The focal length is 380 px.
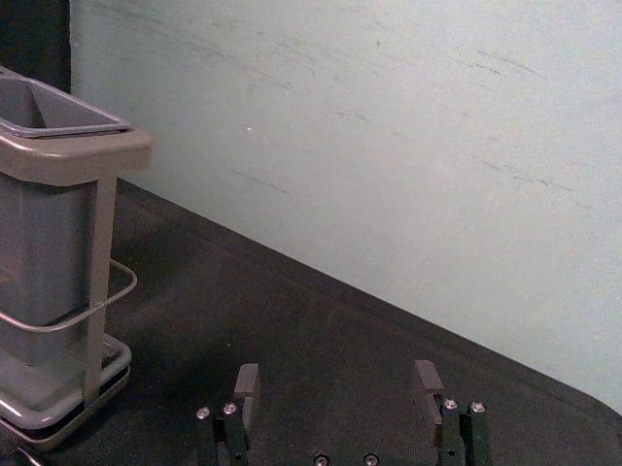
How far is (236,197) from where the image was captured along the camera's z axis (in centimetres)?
77.3

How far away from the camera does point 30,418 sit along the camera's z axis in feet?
0.62

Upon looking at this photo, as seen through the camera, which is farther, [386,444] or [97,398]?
[386,444]

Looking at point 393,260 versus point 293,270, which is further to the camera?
point 393,260

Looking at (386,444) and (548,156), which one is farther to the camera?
(548,156)

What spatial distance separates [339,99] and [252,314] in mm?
439

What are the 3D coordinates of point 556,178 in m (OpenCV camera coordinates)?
(0.376, -0.085, 0.580)

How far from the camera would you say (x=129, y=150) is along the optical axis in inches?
6.11

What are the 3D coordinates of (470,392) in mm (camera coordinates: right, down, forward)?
(143, 142, 338)

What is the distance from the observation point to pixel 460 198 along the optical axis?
636 mm

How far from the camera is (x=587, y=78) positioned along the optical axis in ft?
1.72

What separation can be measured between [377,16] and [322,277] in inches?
16.66

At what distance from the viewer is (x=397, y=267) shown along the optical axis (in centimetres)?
71.7

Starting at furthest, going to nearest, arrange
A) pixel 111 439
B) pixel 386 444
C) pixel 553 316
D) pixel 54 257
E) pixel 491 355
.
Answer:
pixel 553 316 → pixel 491 355 → pixel 386 444 → pixel 111 439 → pixel 54 257

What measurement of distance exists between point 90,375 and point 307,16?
60.1 cm

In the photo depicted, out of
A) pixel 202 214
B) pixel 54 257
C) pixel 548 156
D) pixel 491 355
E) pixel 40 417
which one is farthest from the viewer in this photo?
pixel 202 214

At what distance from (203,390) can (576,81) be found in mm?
613

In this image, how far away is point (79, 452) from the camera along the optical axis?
203 millimetres

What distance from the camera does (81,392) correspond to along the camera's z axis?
20.8cm

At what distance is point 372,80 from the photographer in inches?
24.25

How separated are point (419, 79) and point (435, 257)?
304 millimetres

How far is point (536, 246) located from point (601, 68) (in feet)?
0.88

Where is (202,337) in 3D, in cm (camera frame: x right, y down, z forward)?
(-8.3, 8.0, 29.5)
